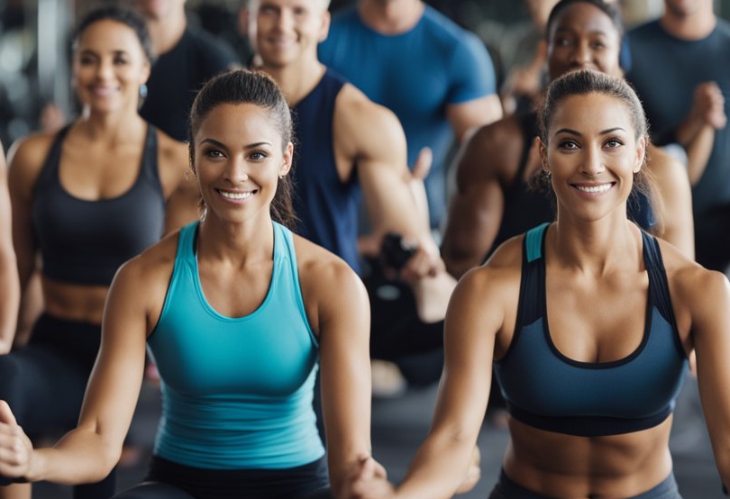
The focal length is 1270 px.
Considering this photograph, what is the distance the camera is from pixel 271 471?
2.21 meters

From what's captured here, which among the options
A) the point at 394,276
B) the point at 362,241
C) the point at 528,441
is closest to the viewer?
the point at 528,441

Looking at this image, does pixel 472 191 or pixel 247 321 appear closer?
pixel 247 321

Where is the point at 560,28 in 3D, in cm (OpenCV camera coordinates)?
(45, -51, 290)

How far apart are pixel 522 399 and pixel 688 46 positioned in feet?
7.35

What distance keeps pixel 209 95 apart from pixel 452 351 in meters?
0.62

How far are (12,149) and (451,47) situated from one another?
1398mm

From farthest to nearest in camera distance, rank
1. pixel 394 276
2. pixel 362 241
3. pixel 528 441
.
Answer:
pixel 362 241 → pixel 394 276 → pixel 528 441

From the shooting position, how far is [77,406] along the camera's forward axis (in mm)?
2757

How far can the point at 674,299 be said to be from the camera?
2.03 m

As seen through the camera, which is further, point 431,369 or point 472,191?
point 431,369

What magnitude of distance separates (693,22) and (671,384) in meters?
2.22

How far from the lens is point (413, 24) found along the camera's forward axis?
12.9 feet

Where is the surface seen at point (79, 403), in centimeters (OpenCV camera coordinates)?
(-62, 33, 275)

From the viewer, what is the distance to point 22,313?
3068 mm

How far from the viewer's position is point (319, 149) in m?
3.06

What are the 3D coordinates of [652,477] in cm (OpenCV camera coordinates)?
(47, 37, 208)

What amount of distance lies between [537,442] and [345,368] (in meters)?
0.34

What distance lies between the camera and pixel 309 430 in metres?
2.29

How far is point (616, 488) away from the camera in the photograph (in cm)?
205

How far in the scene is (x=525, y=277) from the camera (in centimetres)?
205

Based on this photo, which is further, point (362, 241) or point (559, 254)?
point (362, 241)

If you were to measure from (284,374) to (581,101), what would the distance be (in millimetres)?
677
